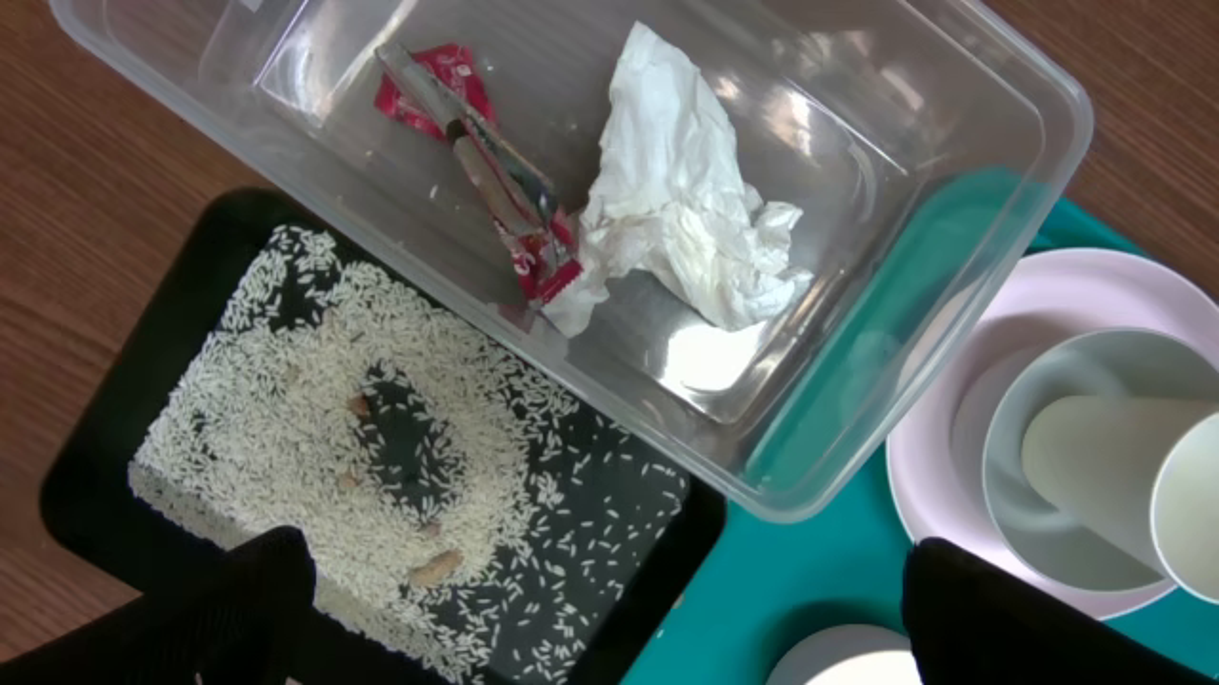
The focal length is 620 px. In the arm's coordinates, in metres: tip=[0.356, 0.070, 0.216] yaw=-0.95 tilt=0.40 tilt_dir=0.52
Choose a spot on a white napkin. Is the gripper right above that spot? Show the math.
White napkin: pixel (679, 221)
Where the gripper would land: (595, 421)
Error right in the image ≈ 0.035 m
Error up in the image ≈ 0.077 m
Image right, in the arm's axes = (cos(yaw), sin(yaw)) = (cos(-0.95), sin(-0.95)) = (0.582, -0.813)
Image up, in the arm's axes = (-sin(yaw), cos(yaw)) = (0.813, 0.582)
Move = error right · image right + error up · image up = 0.035 · (0.582, -0.813) + 0.077 · (0.813, 0.582) = (0.083, 0.016) m
New position = tip + move = (0.356, 0.070) + (0.083, 0.016) = (0.439, 0.086) m
Distance to move = √(0.083² + 0.016²) = 0.085 m
Lined up (within 0.02 m)? 0.085 ≥ 0.02, so no
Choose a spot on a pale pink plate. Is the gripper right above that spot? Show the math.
Pale pink plate: pixel (1077, 292)
Where the gripper would land: (595, 421)
Error right in the image ≈ 0.243 m
Error up in the image ≈ 0.050 m
Image right, in the arm's axes = (cos(yaw), sin(yaw)) = (cos(-0.95), sin(-0.95)) = (0.582, -0.813)
Image up, in the arm's axes = (-sin(yaw), cos(yaw)) = (0.813, 0.582)
Move = error right · image right + error up · image up = 0.243 · (0.582, -0.813) + 0.050 · (0.813, 0.582) = (0.182, -0.168) m
New position = tip + move = (0.356, 0.070) + (0.182, -0.168) = (0.538, -0.098) m
Distance to move = √(0.182² + (-0.168)²) = 0.248 m
Lined up (within 0.02 m)? 0.248 ≥ 0.02, so no
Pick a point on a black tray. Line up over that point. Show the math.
Black tray: pixel (103, 524)
Where the gripper would land: (595, 421)
Error right in the image ≈ -0.250 m
Error up in the image ≈ -0.072 m
Image right, in the arm's axes = (cos(yaw), sin(yaw)) = (cos(-0.95), sin(-0.95)) = (0.582, -0.813)
Image up, in the arm's axes = (-sin(yaw), cos(yaw)) = (0.813, 0.582)
Move = error right · image right + error up · image up = -0.250 · (0.582, -0.813) + (-0.072) · (0.813, 0.582) = (-0.204, 0.161) m
New position = tip + move = (0.356, 0.070) + (-0.204, 0.161) = (0.152, 0.231) m
Distance to move = √((-0.204)² + 0.161²) = 0.260 m
Lined up to begin with (within 0.02 m)? 0.260 ≥ 0.02, so no
